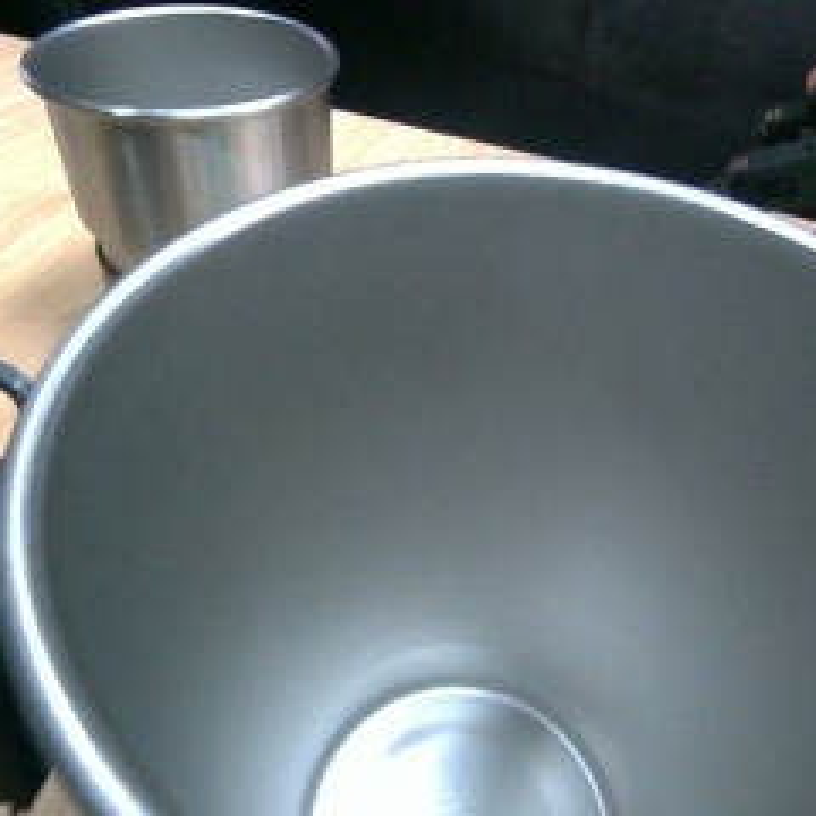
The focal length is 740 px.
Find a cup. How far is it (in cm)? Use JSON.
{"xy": [181, 90], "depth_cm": 22.5}
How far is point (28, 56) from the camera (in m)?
0.185
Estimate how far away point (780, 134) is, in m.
0.246
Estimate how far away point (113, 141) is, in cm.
17.2
